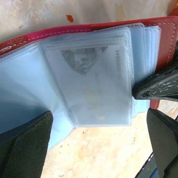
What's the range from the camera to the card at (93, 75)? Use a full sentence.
In this image, the depth of the card at (93, 75) is roughly 0.128 metres.
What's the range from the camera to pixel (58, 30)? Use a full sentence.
In this image, the depth of pixel (58, 30) is roughly 0.120 metres.
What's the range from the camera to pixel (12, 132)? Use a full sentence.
In this image, the depth of pixel (12, 132) is roughly 0.096 metres.
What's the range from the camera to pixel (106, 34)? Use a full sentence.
In this image, the depth of pixel (106, 34) is roughly 0.108 metres.
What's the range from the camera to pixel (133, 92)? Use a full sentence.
In this image, the depth of pixel (133, 92) is roughly 0.139 metres.
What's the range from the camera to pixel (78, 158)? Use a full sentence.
In this image, the depth of pixel (78, 158) is roughly 0.205 metres.
